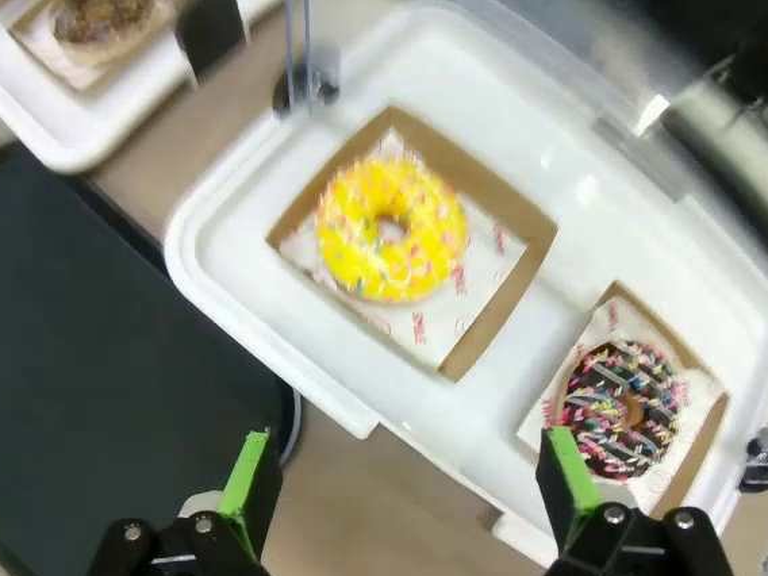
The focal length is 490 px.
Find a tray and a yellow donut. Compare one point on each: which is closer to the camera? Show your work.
Tray: at (430, 60), depth ≈ 36.3 cm
Yellow donut: at (381, 272), depth ≈ 28.4 cm
Compare the depths: 28.4 < 36.3
Closer: yellow donut
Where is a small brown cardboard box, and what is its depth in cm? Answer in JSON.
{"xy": [472, 179], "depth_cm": 32.1}
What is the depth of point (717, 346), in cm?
34.2
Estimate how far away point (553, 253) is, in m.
0.338
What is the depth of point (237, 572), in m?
0.076
